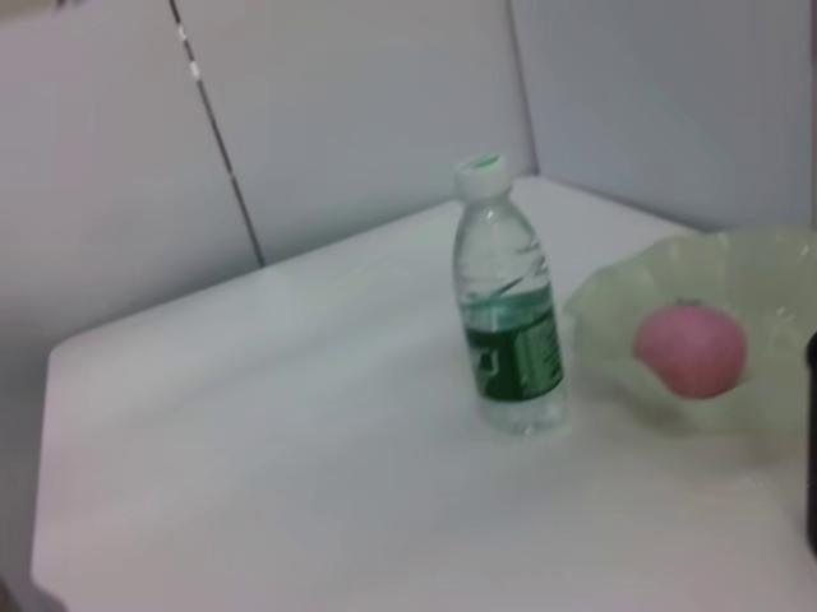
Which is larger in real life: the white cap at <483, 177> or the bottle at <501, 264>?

The bottle

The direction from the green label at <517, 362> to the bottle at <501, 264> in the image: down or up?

Up

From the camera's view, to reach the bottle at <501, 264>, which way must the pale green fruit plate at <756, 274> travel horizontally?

Left

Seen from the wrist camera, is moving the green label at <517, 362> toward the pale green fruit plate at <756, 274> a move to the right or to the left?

Right

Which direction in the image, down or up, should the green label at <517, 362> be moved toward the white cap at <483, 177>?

Up

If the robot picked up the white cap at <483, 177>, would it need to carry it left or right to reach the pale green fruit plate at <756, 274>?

Right

